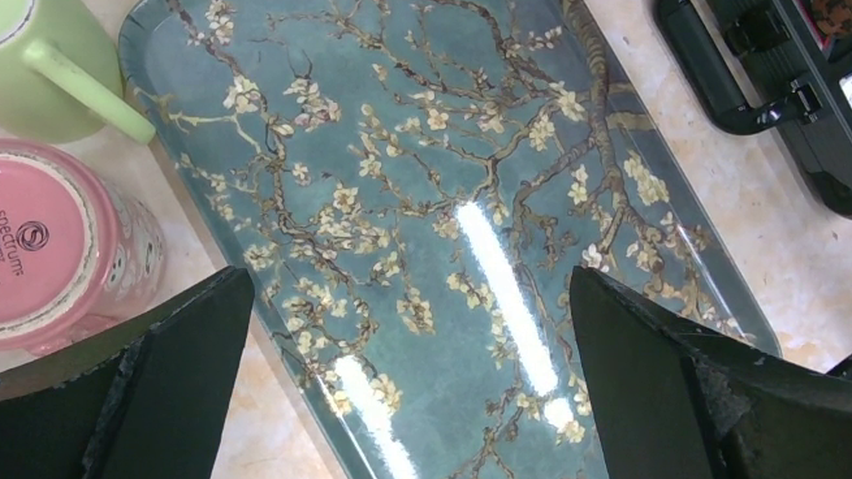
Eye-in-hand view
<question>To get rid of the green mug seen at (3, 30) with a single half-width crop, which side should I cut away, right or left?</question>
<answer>Left</answer>
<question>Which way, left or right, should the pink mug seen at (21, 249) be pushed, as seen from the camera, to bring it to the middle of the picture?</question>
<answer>Right</answer>
